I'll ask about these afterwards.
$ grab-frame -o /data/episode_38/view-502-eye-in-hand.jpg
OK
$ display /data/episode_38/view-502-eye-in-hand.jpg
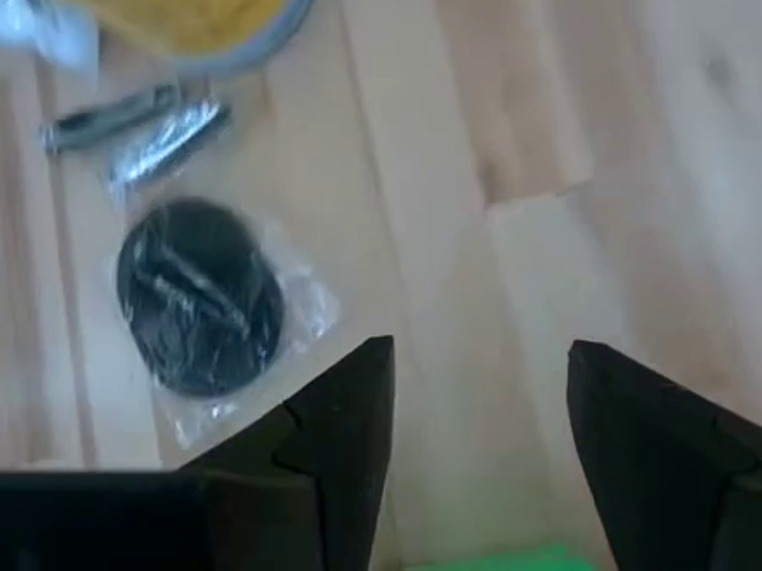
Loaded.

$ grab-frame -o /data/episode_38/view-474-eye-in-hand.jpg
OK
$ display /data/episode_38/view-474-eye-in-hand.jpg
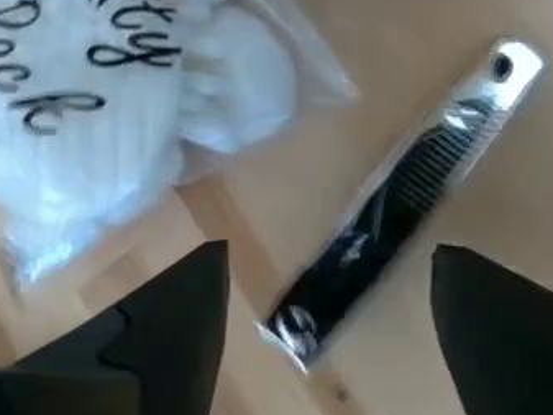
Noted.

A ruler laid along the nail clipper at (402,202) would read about 9 cm.
